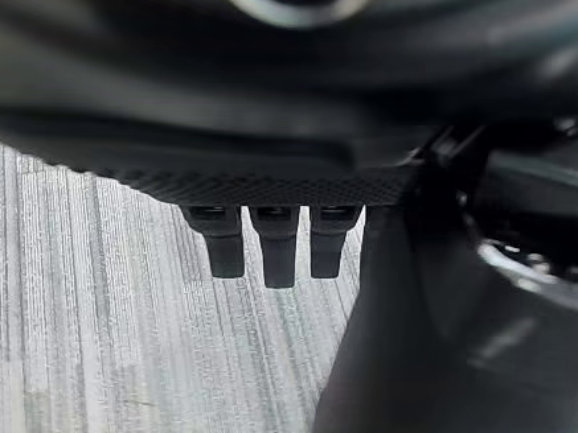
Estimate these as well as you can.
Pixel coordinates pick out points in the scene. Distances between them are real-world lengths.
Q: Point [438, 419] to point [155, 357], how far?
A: 544 mm
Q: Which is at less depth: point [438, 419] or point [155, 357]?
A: point [438, 419]
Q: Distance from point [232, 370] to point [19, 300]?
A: 300 mm
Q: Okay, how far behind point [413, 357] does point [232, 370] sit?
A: 479 mm
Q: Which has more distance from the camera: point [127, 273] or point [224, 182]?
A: point [127, 273]
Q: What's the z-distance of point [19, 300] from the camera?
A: 557 mm
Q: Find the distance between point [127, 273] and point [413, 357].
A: 578 mm
